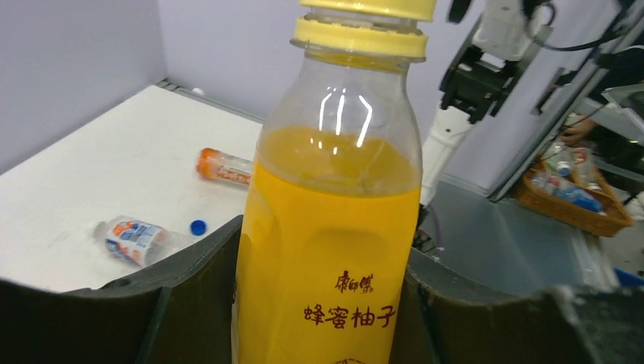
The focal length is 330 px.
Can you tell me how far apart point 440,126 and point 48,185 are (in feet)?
2.466

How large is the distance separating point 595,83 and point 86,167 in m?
1.071

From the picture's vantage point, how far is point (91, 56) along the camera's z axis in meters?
0.742

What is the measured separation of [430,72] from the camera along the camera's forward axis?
76.8 cm

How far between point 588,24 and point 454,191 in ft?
1.459

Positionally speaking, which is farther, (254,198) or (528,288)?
(528,288)

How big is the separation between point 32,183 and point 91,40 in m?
0.336

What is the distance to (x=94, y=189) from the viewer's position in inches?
26.26

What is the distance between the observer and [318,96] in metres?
0.079

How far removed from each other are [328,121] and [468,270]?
0.732 metres

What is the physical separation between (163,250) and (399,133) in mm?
581

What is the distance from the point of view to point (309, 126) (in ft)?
0.257

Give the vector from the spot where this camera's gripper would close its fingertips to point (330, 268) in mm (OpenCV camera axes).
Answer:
(8, 4, -64)

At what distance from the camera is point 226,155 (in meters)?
0.725

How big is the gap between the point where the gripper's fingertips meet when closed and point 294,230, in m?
0.072

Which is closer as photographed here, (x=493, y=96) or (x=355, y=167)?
(x=355, y=167)

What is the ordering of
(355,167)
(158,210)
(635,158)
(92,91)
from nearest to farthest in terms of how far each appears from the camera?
(355,167), (158,210), (92,91), (635,158)

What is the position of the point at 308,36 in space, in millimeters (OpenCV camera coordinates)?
(-3, -35, 78)

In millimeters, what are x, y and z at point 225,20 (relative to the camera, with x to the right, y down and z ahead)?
(-248, -431, 851)

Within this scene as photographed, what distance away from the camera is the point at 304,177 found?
0.251ft

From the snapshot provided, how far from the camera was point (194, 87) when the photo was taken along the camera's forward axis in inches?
40.16

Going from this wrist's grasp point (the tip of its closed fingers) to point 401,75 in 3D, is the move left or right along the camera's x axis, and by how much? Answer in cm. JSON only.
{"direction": "right", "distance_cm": 2.6}

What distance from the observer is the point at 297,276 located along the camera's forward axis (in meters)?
0.079

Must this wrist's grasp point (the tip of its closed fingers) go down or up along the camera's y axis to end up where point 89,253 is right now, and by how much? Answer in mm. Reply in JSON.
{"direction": "down", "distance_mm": 102}

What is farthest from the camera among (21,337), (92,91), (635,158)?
(635,158)

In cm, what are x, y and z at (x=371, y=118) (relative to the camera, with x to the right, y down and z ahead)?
(1.2, -1.6, 7.8)
